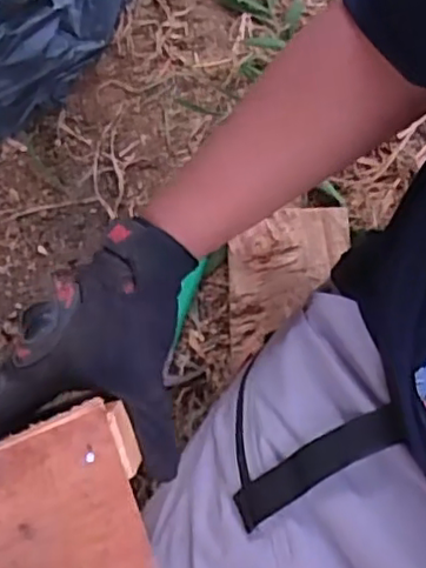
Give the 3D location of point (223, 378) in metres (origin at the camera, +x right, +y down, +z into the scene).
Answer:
(0.011, 0.084, 0.690)

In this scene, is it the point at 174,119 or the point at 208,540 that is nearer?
the point at 208,540

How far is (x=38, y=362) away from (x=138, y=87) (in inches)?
14.05

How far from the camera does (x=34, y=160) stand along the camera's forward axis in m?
0.710

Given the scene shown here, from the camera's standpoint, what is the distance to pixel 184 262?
475 mm

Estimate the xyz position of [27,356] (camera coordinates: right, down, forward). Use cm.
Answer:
(-11.3, 4.1, 45.8)

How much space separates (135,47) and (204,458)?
0.419 m

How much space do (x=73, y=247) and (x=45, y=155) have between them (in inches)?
3.89

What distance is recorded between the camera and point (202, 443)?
1.712ft

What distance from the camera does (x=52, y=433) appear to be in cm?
39.8

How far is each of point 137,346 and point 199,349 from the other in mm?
238

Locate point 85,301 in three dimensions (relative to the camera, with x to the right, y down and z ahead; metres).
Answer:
(-0.080, 0.008, 0.457)

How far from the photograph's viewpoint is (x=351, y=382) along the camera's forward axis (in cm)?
46.9

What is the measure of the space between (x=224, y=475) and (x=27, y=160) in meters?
0.386

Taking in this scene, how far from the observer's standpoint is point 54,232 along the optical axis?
70.2cm

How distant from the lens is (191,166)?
1.465ft

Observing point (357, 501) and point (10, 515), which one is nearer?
point (10, 515)

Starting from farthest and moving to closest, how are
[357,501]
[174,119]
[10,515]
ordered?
1. [174,119]
2. [357,501]
3. [10,515]

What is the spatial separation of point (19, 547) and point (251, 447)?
0.152 meters

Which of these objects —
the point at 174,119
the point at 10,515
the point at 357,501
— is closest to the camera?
the point at 10,515

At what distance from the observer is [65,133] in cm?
70.7

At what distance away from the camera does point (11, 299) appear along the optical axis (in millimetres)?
696
